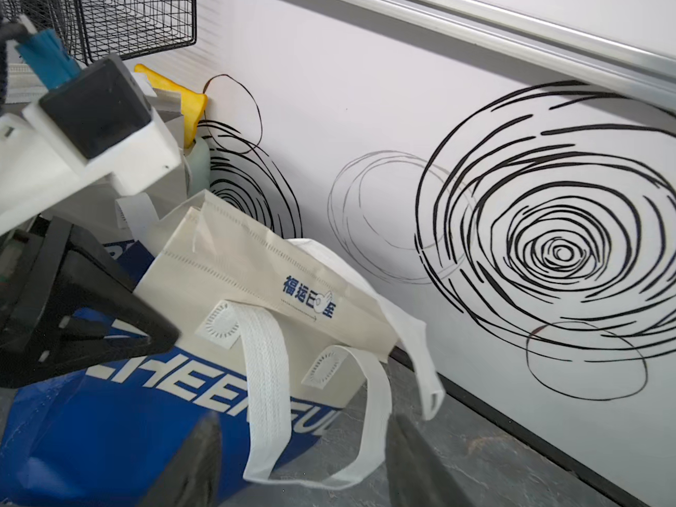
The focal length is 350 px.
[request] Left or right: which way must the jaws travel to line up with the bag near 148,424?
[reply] It's left for the bag near 148,424.
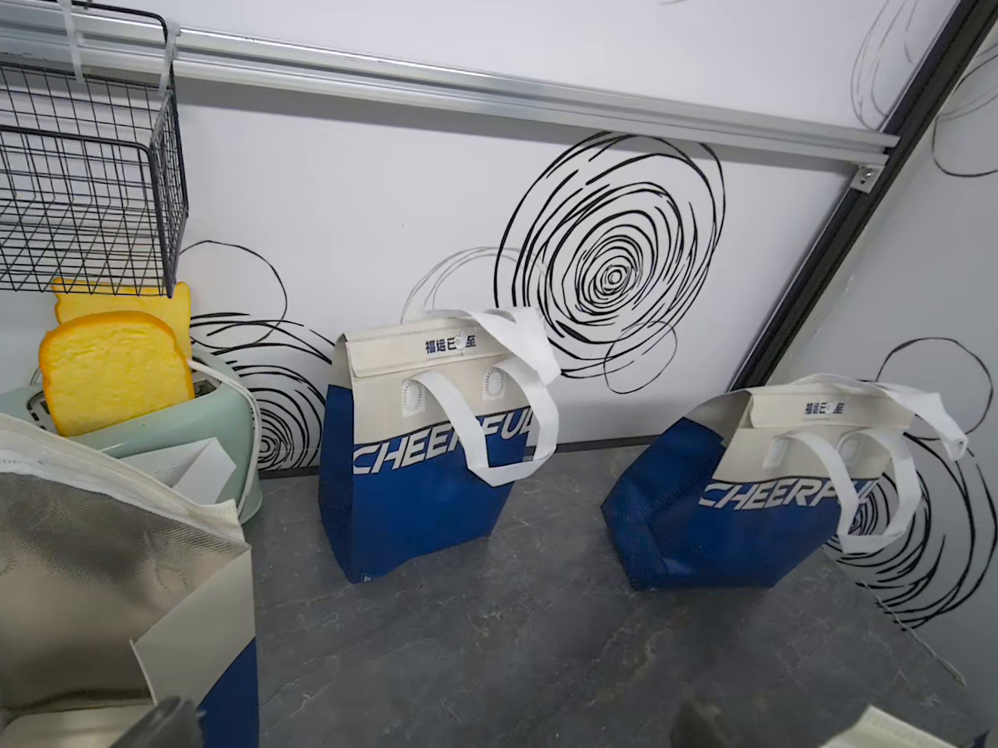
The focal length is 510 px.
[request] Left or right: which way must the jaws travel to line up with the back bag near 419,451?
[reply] It's left for the back bag near 419,451.
